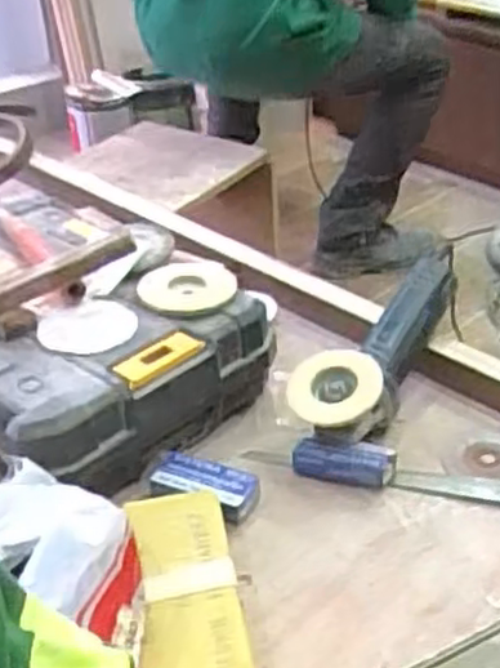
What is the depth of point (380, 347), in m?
0.968
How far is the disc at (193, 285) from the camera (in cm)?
96.7
